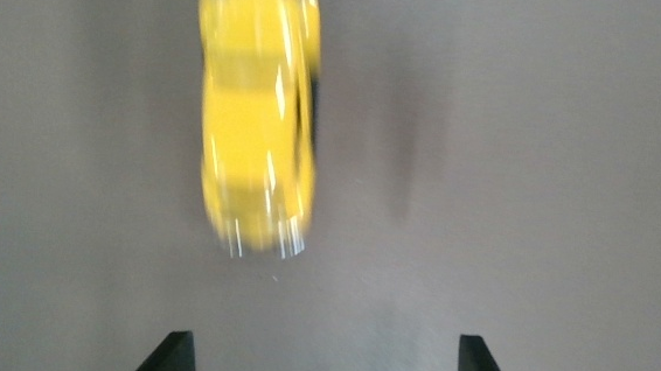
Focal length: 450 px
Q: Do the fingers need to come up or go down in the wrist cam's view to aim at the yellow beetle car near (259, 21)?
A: Up
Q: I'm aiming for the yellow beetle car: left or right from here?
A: Left
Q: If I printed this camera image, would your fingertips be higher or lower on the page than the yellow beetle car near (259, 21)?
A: Lower
